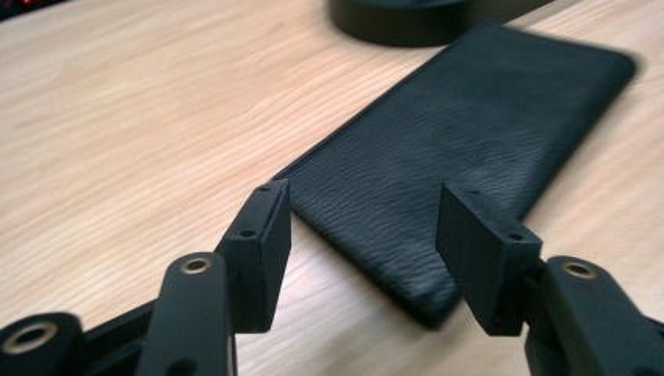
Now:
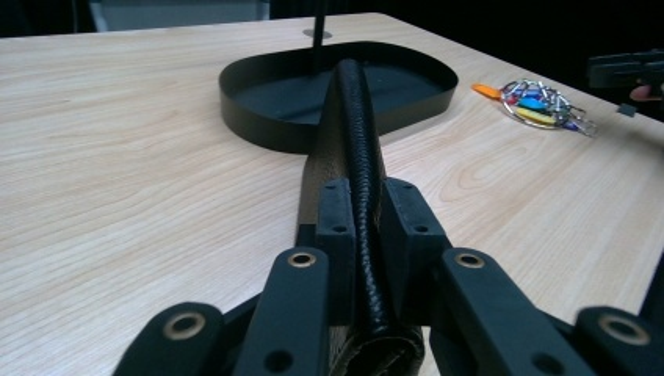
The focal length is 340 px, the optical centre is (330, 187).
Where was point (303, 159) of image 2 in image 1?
[430, 52]
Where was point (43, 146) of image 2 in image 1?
[169, 72]
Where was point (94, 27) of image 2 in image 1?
out of view
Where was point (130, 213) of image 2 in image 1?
[251, 126]
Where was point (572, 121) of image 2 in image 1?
out of view
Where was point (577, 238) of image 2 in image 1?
out of view
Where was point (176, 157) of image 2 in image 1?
[287, 68]
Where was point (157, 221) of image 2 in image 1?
[277, 132]
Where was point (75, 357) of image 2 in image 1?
hidden
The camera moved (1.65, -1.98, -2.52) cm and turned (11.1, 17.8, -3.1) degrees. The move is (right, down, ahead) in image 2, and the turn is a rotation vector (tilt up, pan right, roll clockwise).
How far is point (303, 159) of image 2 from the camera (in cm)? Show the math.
Same point in image 1: (430, 52)
Lens distortion: small
Corrected for the turn = (430, 52) rotated by (-11.1, -17.8, 3.1) degrees = (324, 130)
Parallax in y = 130 − 159 = -29 px
Pixels from centre = 130 − 187 = -57 px
Depth = (focal length × move down − pixels from centre × move ahead) / parallax = (340 × (-1.98) − (-57) × (-2.52)) / (-29) = (-673.2 − 143.64) / (-29) = -816.84 / (-29) = 28.2 cm
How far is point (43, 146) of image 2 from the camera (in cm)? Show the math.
Same point in image 1: (169, 72)
Lens distortion: small
Corrected for the turn = (169, 72) rotated by (-11.1, -17.8, 3.1) degrees = (33, 112)
Parallax in y = 112 − 146 = -34 px
Pixels from centre = 112 − 187 = -75 px
Depth = (focal length × move down − pixels from centre × move ahead) / parallax = (340 × (-1.98) − (-75) × (-2.52)) / (-34) = (-673.2 − 189) / (-34) = -862.2 / (-34) = 25.4 cm
